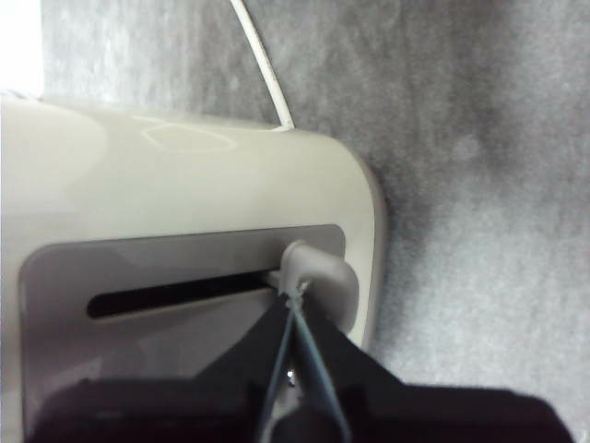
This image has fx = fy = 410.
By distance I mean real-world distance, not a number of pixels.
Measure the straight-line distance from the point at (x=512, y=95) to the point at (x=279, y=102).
Roughly 14.4 centimetres

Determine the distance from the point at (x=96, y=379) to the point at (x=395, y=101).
Roughly 16.8 centimetres

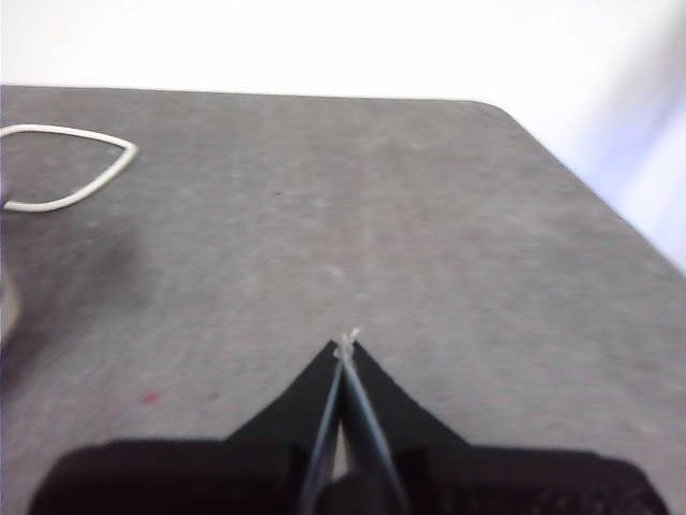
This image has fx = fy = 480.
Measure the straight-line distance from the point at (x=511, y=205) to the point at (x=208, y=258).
Roughly 33.1 centimetres

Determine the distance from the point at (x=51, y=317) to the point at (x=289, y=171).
Roughly 28.5 centimetres

